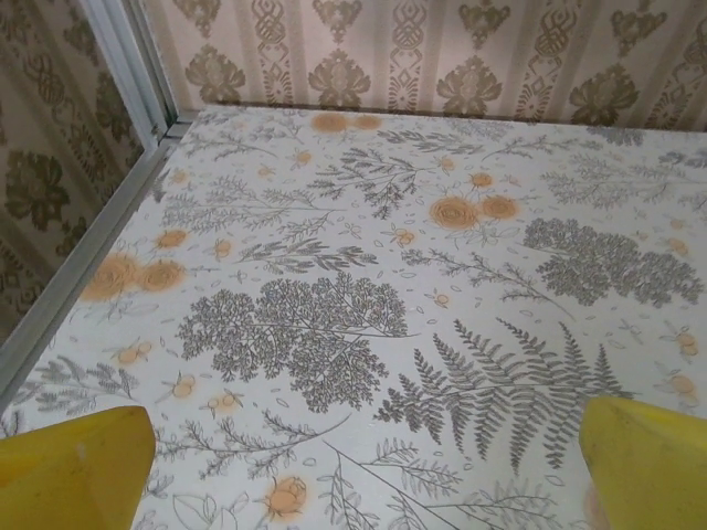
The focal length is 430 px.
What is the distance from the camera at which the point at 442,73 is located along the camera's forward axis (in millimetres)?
453

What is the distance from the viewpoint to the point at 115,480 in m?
0.082

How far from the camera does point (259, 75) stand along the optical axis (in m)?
0.478

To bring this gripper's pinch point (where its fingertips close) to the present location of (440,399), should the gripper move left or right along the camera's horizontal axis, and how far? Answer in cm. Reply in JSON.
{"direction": "right", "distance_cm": 4.9}

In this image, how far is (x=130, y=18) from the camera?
0.419 metres

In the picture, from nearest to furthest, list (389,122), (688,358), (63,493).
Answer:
(63,493) → (688,358) → (389,122)

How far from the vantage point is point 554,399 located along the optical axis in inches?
10.28

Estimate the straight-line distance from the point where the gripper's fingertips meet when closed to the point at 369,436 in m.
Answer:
0.166

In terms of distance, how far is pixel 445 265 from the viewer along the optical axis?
0.332 m

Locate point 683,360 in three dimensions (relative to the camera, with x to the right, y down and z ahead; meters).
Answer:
(0.213, 0.062, 0.278)

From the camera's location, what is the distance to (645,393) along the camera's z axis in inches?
10.36

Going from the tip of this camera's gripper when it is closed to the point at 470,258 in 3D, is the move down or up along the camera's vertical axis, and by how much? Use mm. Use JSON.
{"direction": "up", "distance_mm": 40}

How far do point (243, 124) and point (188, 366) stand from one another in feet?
0.941

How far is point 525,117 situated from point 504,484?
39.3 centimetres

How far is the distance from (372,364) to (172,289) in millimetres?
159

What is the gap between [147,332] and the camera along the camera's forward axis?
29.3 centimetres

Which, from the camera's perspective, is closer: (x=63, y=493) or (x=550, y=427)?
(x=63, y=493)

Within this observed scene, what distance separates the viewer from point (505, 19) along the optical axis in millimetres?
407

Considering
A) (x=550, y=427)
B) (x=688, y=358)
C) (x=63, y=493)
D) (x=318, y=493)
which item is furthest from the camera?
(x=688, y=358)

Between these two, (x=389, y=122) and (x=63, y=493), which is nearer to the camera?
(x=63, y=493)

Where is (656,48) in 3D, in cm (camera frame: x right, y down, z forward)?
(28.9, -21.0, 41.1)

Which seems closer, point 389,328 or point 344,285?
point 389,328

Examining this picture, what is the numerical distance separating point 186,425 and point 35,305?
19.9 centimetres

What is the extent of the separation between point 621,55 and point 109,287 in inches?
19.99

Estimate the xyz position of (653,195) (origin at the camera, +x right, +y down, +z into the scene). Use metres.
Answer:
(0.268, -0.063, 0.385)

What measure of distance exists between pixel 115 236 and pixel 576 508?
386 millimetres

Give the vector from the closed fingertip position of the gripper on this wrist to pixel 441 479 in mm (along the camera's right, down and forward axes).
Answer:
(44, 82, 138)
